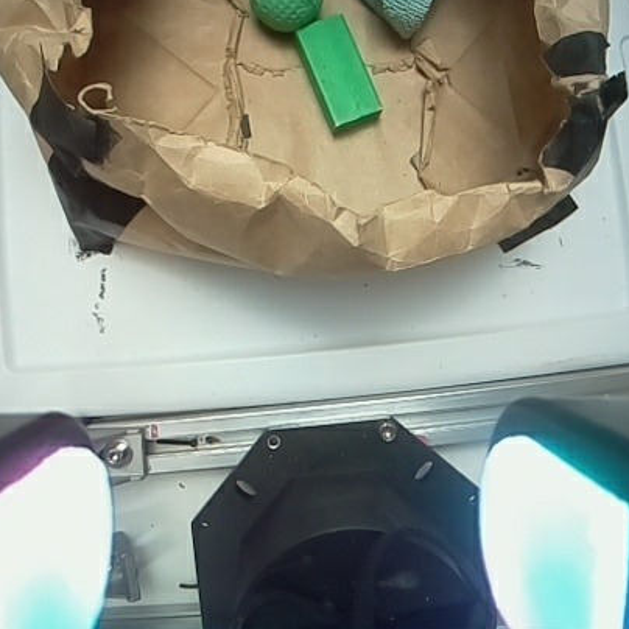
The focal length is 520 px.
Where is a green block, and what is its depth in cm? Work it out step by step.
Position in the image: (340, 70)
Edges: (317, 20), (359, 124)
Apparent span = sqrt((359 - 317)^2 + (124 - 20)^2) = 112 px
Real span: about 6.8 cm
Depth = focal length * real span / apparent span = 520 * 6.8 / 112 = 31.6 cm
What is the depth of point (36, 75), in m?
0.199
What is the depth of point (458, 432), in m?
0.309
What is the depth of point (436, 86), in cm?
31.2
